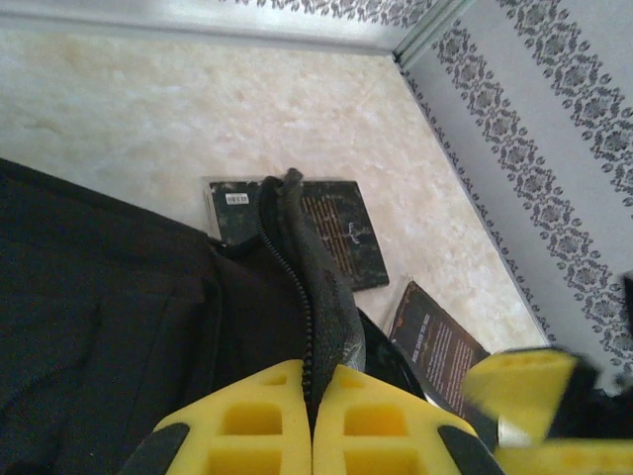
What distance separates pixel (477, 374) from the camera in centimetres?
The estimated depth of pixel (477, 374) from the camera is 23.2 centimetres.

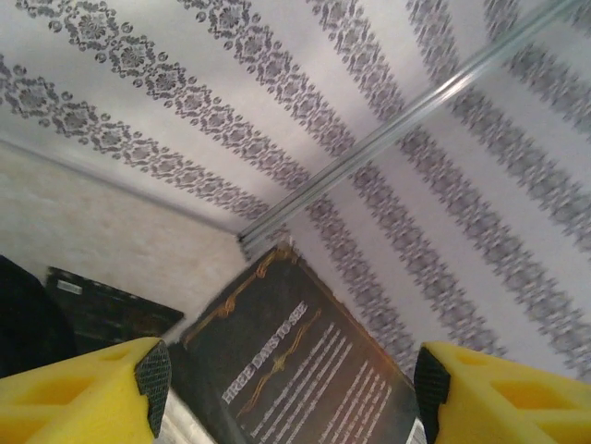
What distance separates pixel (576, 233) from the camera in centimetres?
The estimated depth of pixel (576, 233) from the camera is 62.9 centimetres.

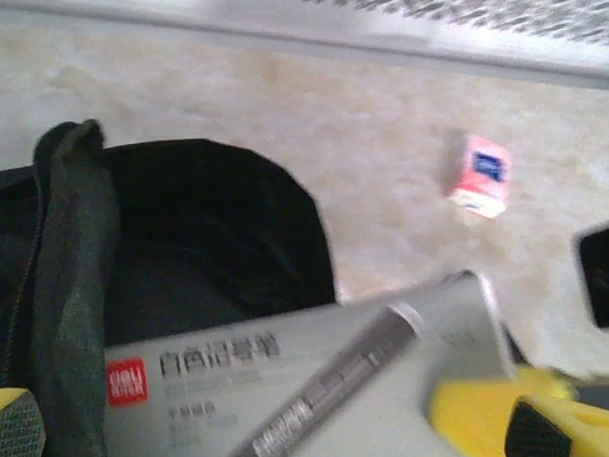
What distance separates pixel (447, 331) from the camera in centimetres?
The estimated depth of pixel (447, 331) from the camera is 16.6 centimetres.

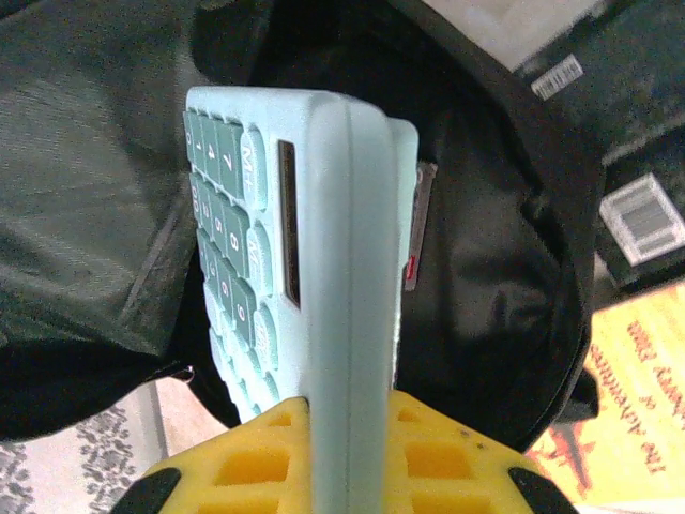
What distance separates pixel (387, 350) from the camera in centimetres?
The estimated depth of pixel (387, 350) from the camera is 6.1 centimetres.

